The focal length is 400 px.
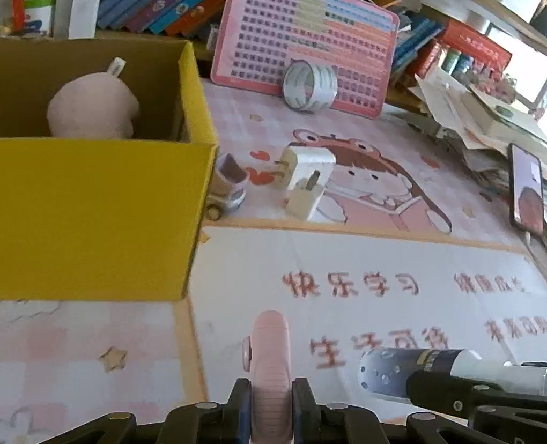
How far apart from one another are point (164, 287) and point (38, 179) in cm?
11.1

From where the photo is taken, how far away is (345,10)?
25.05 inches

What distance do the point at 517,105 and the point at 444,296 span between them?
737 mm

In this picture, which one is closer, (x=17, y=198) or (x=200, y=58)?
(x=17, y=198)

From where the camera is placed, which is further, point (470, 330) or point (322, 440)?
point (470, 330)

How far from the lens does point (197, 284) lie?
28.2cm

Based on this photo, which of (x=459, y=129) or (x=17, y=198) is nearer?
(x=17, y=198)

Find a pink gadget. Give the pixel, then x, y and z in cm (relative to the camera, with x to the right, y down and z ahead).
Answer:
[271,372], at (-0.1, 5.0, 12.8)

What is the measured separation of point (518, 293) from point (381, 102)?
1.420 ft

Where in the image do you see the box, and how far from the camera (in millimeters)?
(23, 211), 183 millimeters

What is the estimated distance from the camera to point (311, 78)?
571 mm

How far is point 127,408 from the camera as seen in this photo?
19.3cm

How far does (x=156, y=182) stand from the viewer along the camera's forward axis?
7.79 inches

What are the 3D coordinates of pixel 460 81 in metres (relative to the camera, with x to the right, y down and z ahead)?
(0.413, -0.332, 0.795)

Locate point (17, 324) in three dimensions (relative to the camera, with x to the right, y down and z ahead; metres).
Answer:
(-0.162, 0.057, 0.209)

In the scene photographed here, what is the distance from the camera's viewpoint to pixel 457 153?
75.3cm

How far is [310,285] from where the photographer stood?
31.6 cm

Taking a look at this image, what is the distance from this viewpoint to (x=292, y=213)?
38.8cm

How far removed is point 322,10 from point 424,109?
252 millimetres
